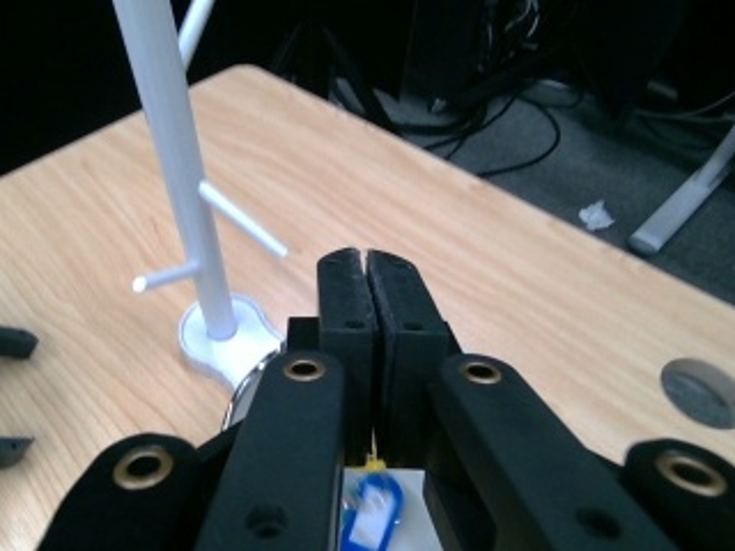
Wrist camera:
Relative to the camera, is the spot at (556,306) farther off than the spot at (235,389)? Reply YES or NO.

YES

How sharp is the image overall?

It is rather soft and slightly blurry, with little fine detail.

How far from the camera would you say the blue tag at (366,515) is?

around 23.8 cm

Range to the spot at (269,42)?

around 140.0 cm

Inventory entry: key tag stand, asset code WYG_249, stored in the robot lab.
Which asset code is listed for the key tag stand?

WYG_249

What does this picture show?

It shows a black robotic gripper above a wooden table, near a white pegged stand and a blue tag.

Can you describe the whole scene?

A black two-fingered gripper reaches over a light wood-grain table, with a blue tag visible below its fingers. A white stand with pegs sticking out of its pole is on the left. Beyond the table, dark cables and a crumpled white scrap lie on a grey floor.

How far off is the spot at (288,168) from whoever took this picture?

around 45.8 cm

